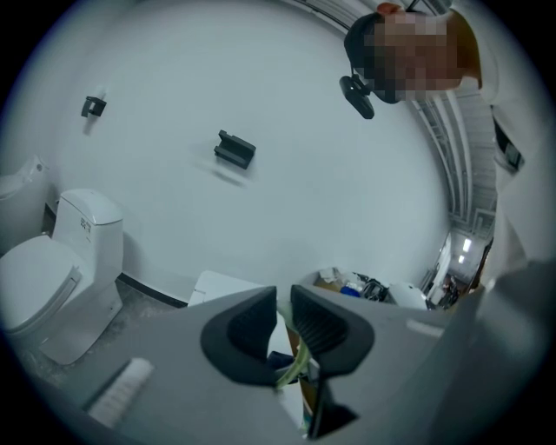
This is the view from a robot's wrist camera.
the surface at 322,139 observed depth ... 64.3 centimeters
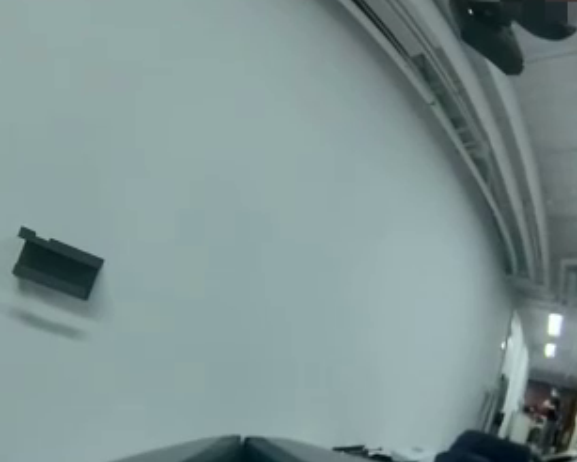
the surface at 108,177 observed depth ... 58.6 centimeters
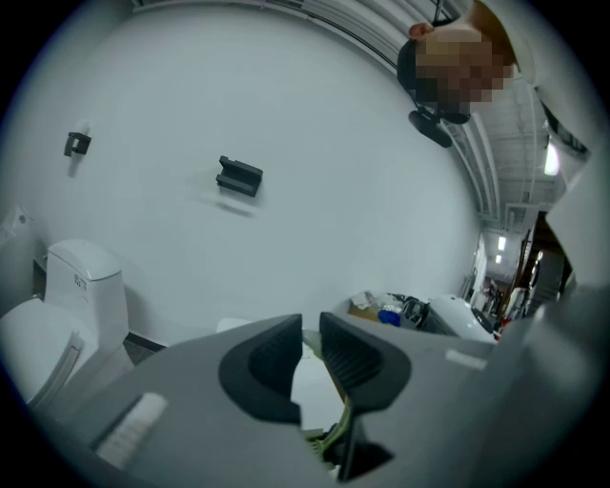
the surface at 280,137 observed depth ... 57.2 centimeters
